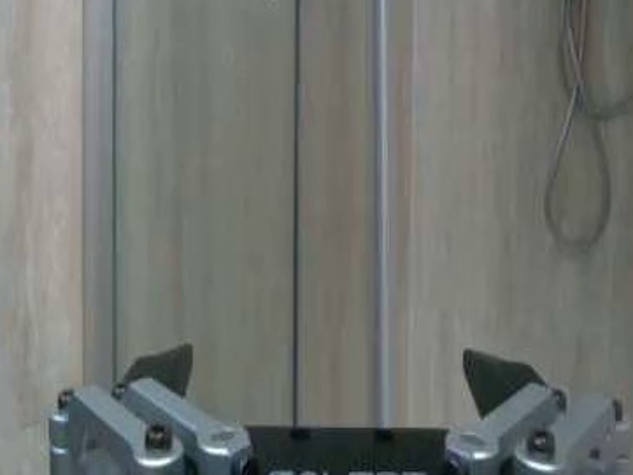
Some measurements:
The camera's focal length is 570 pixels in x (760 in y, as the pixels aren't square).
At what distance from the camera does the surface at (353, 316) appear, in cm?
57.0 centimeters
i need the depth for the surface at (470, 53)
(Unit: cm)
134.5 centimeters
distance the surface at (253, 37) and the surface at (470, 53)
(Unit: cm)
86.5 centimeters
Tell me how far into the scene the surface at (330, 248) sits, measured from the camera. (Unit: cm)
57.2 centimeters
